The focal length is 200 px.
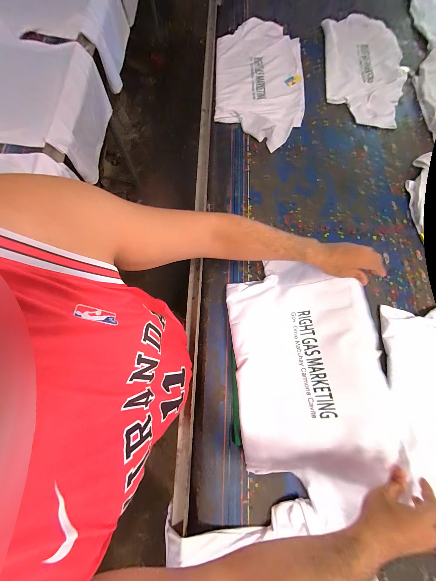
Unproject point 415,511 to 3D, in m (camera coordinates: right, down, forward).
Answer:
(0.313, 0.350, 0.322)

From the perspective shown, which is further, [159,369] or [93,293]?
[159,369]

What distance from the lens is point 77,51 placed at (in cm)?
77.2

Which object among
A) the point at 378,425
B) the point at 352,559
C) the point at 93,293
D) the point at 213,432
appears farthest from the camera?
the point at 213,432

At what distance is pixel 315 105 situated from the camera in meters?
0.82

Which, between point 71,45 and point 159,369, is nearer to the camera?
point 159,369

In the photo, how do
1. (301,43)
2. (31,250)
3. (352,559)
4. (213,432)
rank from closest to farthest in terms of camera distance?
(31,250) → (352,559) → (213,432) → (301,43)

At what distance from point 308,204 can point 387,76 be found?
70.9 cm

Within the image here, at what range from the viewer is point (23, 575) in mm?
134

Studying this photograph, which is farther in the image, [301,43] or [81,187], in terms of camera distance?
[301,43]

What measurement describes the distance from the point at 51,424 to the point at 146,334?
127 millimetres

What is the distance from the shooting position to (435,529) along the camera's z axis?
0.31 meters

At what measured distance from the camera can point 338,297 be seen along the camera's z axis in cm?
53.0

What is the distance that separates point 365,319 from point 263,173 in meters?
0.57

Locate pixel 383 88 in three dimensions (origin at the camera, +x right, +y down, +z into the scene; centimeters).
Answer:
(67.0, -81.6, 82.0)

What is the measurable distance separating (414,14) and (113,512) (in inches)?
76.99

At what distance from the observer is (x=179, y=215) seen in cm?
32.7

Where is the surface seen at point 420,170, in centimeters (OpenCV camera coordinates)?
(74.3, -44.1, 74.5)

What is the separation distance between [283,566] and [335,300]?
486mm

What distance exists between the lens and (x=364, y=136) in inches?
30.91

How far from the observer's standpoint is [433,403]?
54.8cm

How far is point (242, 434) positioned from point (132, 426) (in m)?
0.37

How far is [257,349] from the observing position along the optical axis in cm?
52.7
